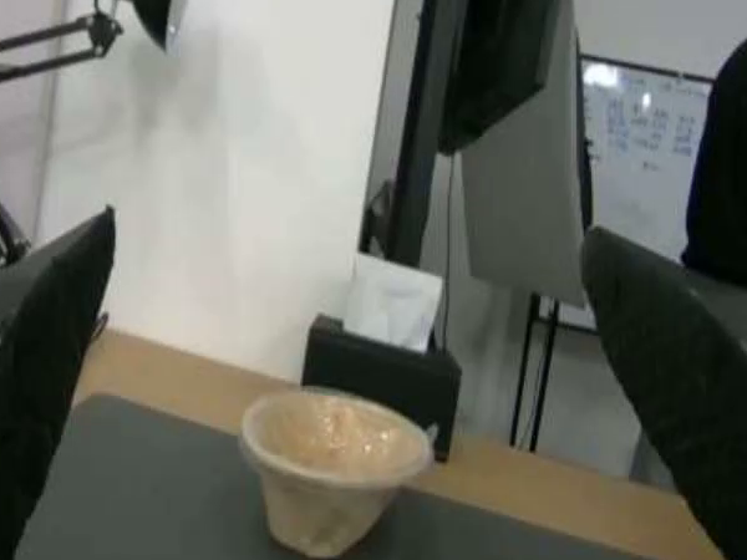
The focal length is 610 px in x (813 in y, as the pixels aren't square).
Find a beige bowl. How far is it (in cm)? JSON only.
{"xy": [372, 453], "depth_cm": 57.4}
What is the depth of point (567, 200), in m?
1.826
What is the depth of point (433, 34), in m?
1.041
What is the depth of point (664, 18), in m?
2.822
